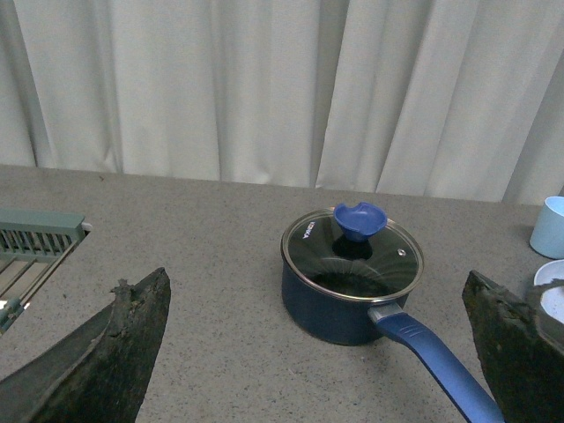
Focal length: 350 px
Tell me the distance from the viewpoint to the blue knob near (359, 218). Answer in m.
Approximately 0.409 m.
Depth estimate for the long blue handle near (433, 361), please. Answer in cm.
Approximately 28.9 cm.
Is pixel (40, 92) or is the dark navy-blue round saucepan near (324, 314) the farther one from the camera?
Pixel (40, 92).
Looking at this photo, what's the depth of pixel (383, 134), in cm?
Approximately 66.9 cm.
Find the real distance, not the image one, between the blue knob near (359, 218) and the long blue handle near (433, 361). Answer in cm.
Approximately 17.1 cm.
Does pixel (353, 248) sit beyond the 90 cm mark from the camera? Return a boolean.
False
